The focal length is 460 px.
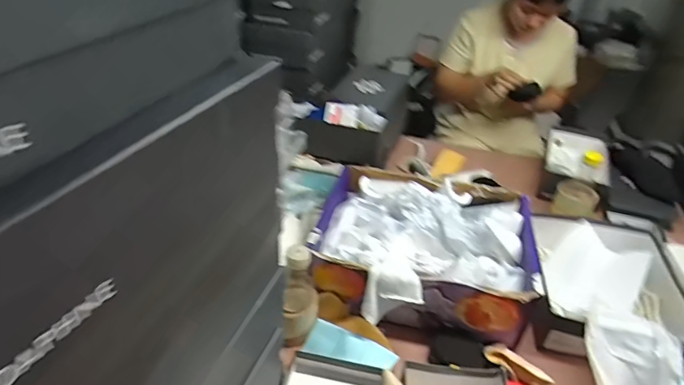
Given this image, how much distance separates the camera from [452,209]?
3.134ft

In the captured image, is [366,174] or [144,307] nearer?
[144,307]

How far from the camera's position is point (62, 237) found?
442 millimetres

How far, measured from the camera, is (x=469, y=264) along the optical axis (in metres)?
0.845

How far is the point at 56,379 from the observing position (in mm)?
438

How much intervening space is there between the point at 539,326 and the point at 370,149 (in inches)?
20.68

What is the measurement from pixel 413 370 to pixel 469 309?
16.3 cm

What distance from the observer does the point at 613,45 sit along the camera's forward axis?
247.8cm

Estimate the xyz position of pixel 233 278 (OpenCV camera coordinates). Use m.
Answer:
(-0.113, 0.090, 0.480)

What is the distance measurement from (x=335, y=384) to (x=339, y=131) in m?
0.575

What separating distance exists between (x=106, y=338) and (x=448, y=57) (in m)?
1.322

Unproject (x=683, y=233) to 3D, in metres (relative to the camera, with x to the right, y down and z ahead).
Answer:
(0.828, 0.099, 1.115)

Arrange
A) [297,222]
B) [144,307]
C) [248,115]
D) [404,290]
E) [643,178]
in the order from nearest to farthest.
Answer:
1. [248,115]
2. [144,307]
3. [404,290]
4. [297,222]
5. [643,178]

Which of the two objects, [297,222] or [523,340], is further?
[297,222]

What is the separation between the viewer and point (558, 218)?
3.285 ft

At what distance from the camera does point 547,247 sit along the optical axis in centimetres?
102.6

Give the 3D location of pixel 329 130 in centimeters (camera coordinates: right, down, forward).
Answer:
(-3.0, -14.7, 108.7)

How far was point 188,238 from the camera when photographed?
465 mm

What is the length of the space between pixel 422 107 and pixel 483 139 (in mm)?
1051

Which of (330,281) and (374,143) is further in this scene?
(374,143)

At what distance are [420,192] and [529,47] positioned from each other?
2.923 feet

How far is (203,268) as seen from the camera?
47.5cm

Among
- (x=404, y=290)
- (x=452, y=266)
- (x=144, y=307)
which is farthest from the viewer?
(x=452, y=266)
